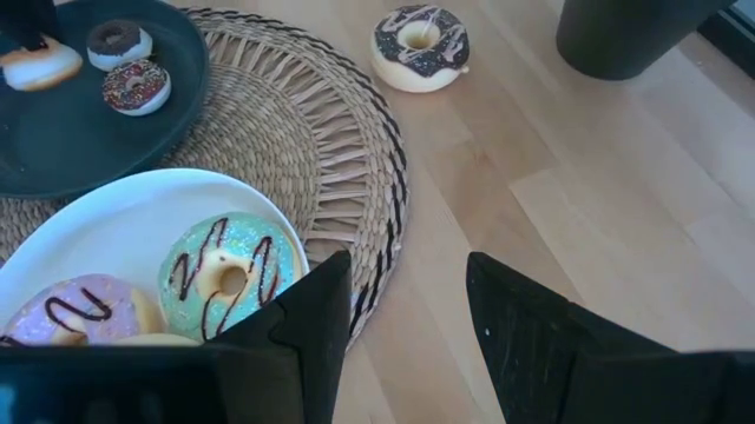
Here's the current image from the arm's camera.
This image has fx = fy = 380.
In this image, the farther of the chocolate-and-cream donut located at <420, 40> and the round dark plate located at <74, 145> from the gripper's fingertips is the round dark plate.
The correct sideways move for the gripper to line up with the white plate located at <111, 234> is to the left.
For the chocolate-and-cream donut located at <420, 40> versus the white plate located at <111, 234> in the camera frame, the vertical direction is up.
